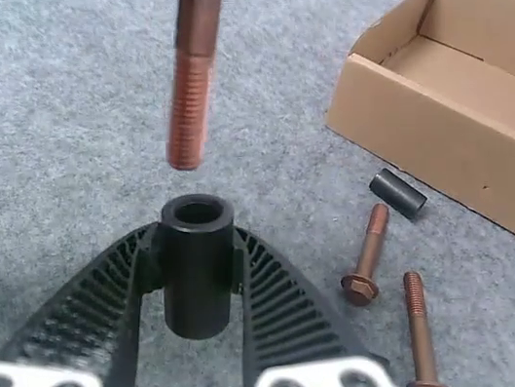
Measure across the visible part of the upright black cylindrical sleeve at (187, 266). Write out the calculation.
Actual span ≈ 1.9 cm
Edges: (162, 266), (231, 266)
Apparent span = 231 - 162 = 69 px
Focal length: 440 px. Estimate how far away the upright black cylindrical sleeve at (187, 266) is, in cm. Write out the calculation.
Depth = focal length × actual span / apparent span = 440 × 1.9 / 69 = 12.1 cm
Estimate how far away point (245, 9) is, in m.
0.454
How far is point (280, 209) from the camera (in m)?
0.294
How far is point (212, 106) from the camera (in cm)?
35.2
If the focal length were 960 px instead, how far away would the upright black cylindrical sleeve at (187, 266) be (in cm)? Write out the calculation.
Depth = focal length × actual span / apparent span = 960 × 1.9 / 69 = 26.4 cm
